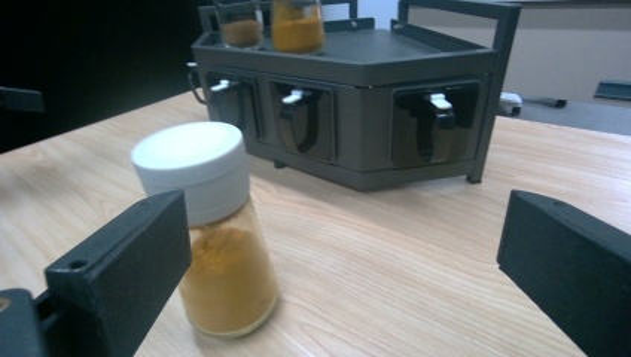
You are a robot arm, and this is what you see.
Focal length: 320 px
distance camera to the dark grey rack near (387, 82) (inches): 11
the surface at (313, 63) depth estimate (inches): 12
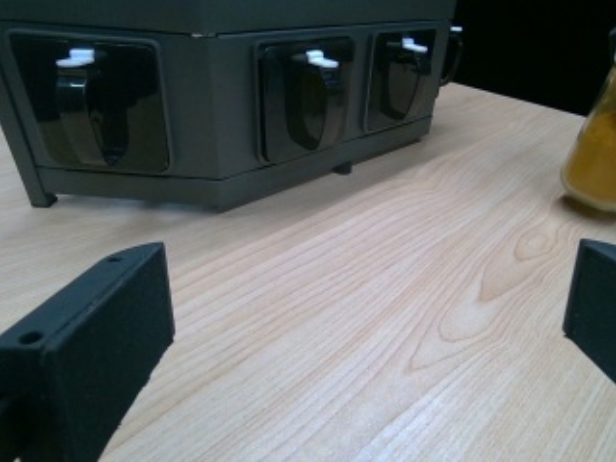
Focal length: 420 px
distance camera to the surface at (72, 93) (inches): 9
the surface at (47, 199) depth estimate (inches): 12
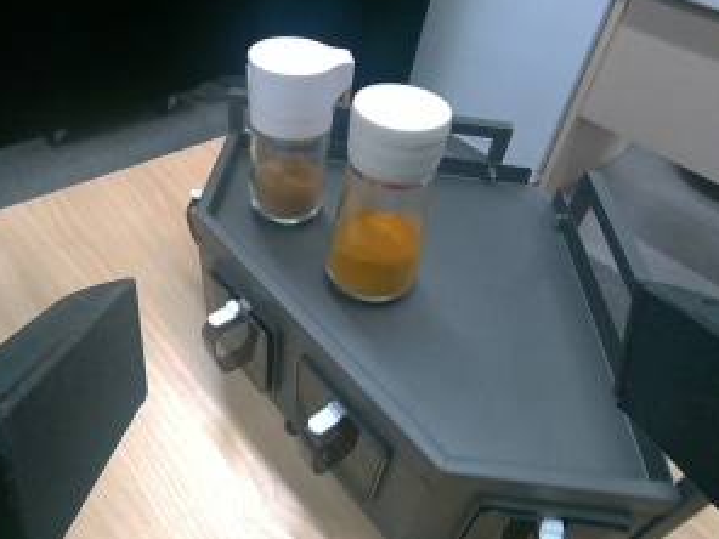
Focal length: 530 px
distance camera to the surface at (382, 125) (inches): 12
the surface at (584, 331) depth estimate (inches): 16
